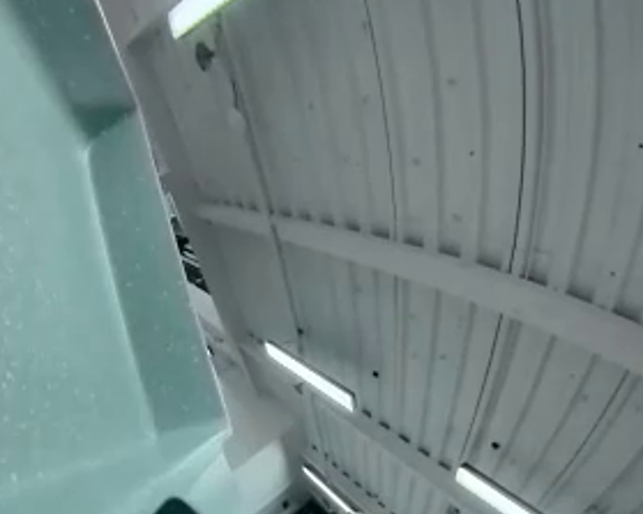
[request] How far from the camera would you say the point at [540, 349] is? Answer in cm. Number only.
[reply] 175.5
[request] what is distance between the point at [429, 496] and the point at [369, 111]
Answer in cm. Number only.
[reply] 345.8
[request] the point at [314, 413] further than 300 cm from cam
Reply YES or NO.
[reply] YES.
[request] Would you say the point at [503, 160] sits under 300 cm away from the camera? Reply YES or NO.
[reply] YES.
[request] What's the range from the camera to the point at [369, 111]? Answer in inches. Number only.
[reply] 77.9
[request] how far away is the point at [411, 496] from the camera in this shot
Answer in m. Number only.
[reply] 3.299
